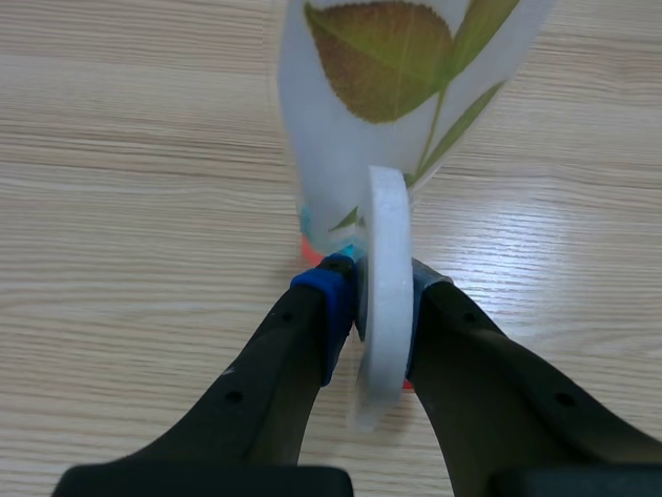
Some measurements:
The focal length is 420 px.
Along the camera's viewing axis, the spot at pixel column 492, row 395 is 0.09 m out.
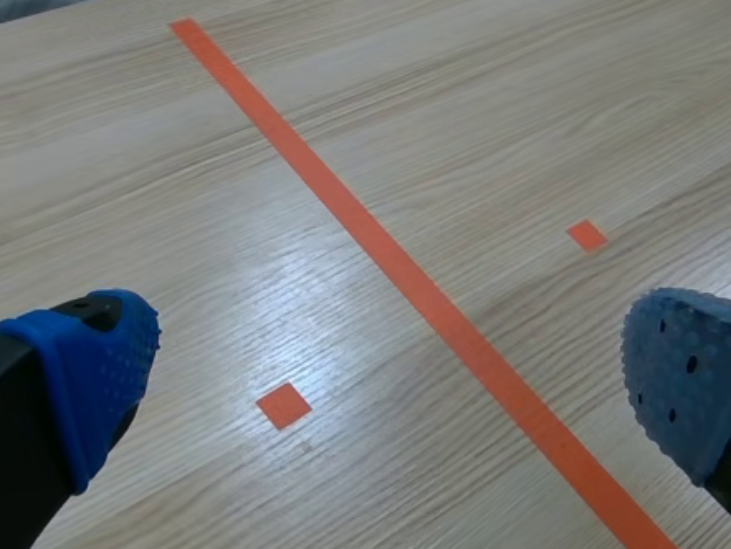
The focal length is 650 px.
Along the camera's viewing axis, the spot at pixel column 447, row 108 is 0.47 m out.
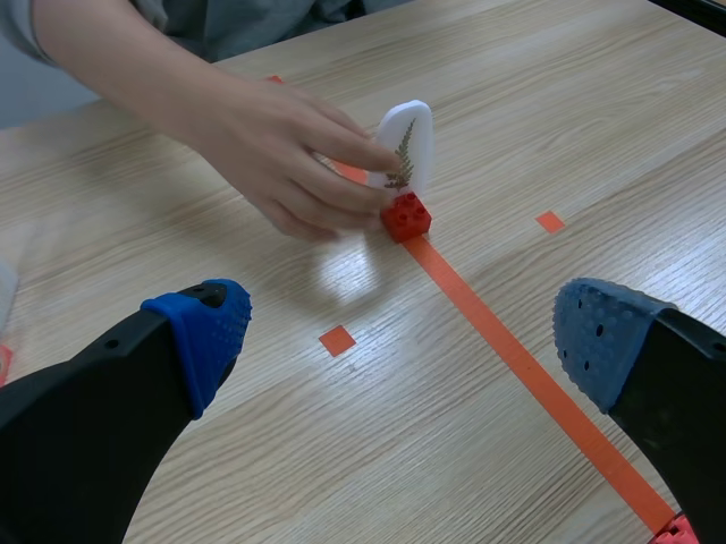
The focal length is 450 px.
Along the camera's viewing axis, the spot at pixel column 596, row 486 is 0.27 m out.
